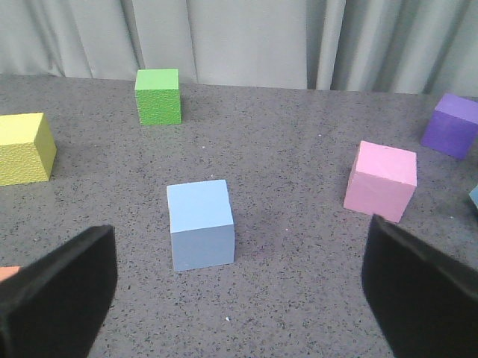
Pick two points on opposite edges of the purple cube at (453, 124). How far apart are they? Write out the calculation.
Physical size ~ 8.0 cm
Opposite edges: (443, 152), (464, 98)
Size in the image = sqrt((464 - 443)**2 + (152 - 98)**2) = 58 px
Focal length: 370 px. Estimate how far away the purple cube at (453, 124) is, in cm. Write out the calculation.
Distance = focal length * physical size / size in the image = 370 * 8.0 / 58 = 51.0 cm
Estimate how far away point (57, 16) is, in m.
0.589
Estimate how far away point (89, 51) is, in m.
0.615
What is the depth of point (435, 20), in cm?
58.3
